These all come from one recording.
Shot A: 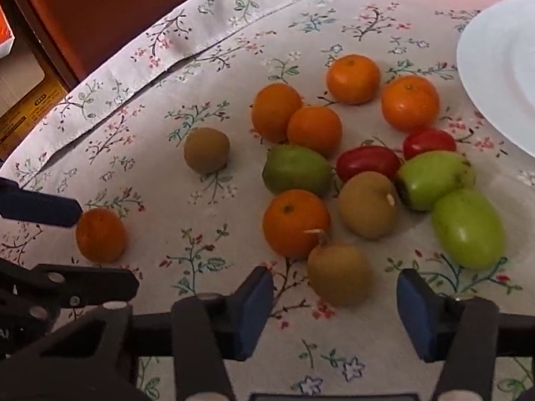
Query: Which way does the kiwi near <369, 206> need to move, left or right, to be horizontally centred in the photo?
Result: left
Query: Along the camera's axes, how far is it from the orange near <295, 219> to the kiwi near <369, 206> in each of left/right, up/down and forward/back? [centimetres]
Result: right: 3.2, then up: 0.6, then forward: 0.0
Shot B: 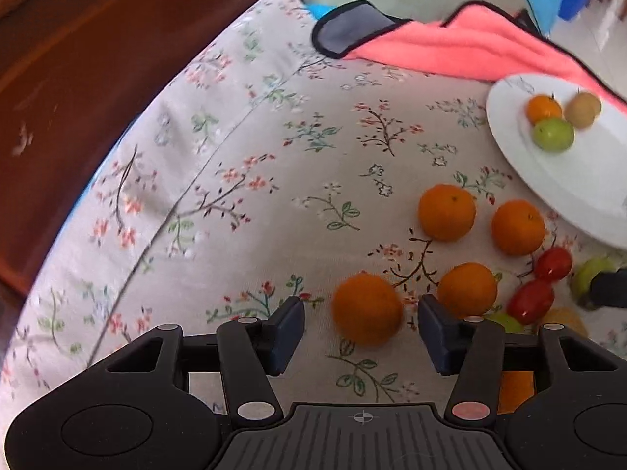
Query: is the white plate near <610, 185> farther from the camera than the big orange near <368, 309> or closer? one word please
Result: farther
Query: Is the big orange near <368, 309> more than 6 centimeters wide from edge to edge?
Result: no
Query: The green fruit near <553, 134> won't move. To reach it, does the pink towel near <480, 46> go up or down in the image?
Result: down
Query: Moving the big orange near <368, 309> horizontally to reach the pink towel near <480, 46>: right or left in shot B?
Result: right
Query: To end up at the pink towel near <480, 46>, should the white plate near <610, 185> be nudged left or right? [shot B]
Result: left
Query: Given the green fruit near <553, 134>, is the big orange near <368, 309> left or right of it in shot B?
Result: left
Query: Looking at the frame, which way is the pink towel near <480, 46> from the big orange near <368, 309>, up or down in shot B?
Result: up
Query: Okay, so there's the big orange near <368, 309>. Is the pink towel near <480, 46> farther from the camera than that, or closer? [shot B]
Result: farther
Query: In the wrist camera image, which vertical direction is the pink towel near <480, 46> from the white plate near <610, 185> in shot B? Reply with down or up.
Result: up
